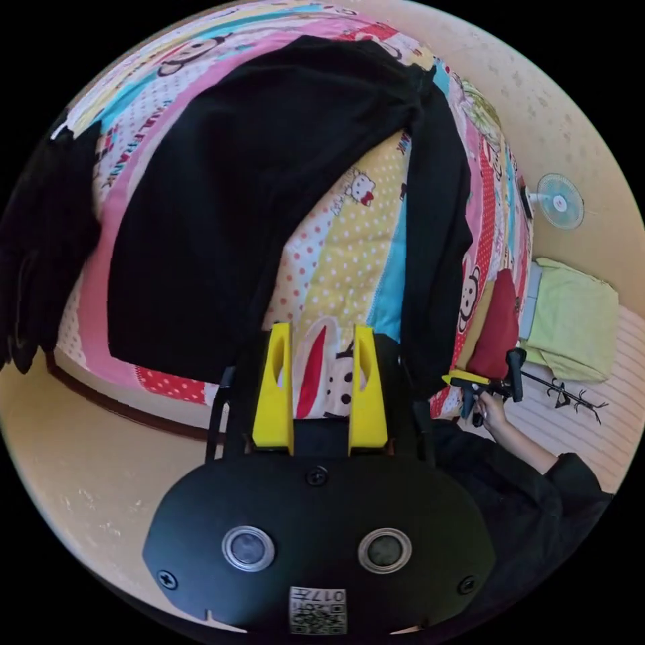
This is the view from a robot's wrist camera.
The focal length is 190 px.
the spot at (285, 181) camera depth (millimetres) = 182
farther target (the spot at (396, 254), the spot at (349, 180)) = spot at (396, 254)
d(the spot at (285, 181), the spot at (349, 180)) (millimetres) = 96
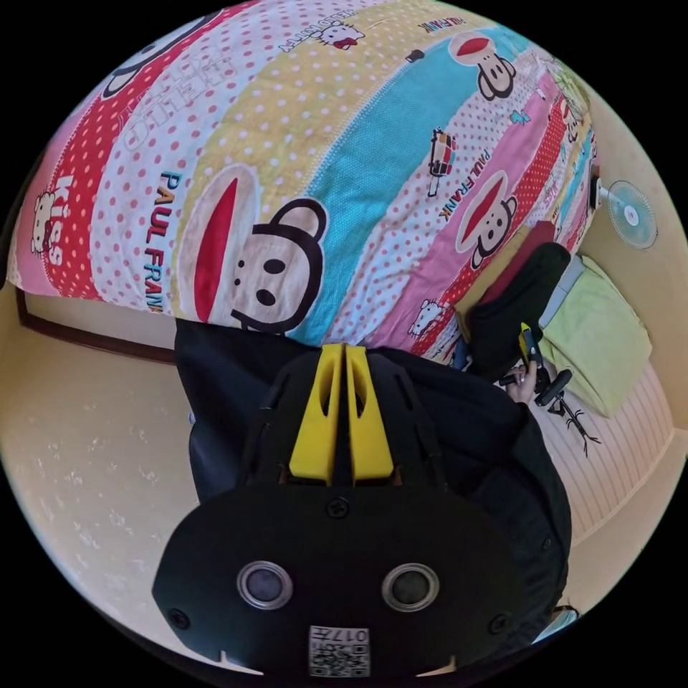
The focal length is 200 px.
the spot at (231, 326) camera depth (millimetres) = 216
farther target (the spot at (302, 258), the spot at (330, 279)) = spot at (330, 279)
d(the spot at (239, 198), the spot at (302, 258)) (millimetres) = 91
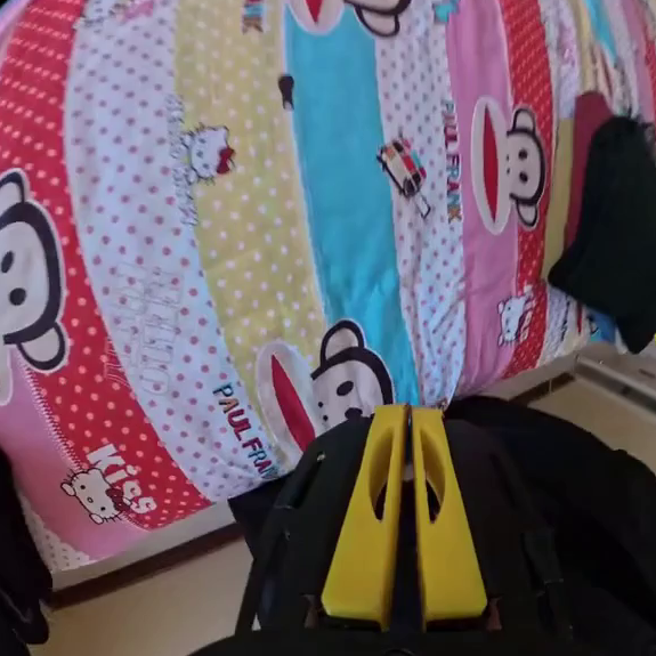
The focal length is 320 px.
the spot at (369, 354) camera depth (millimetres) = 376
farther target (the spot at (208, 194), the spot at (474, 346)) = spot at (474, 346)
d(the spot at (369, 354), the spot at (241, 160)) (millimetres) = 246
